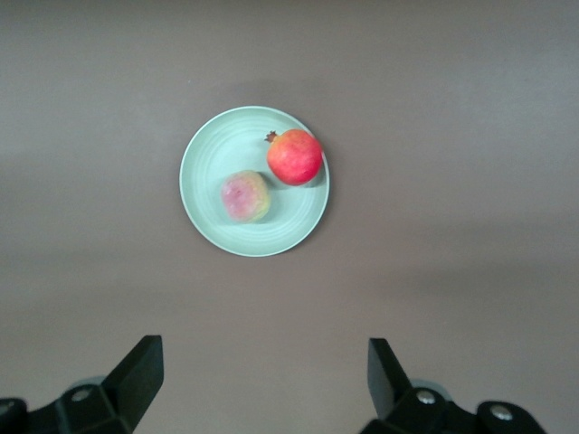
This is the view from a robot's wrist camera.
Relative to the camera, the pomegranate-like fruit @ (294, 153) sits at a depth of 467 mm.
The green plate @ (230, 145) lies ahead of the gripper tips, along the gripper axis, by 396 mm.
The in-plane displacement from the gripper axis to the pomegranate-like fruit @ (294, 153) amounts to 17 mm to the right and 111 mm up.
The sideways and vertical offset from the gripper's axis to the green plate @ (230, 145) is 81 mm to the left and 128 mm up.
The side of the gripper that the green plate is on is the left.
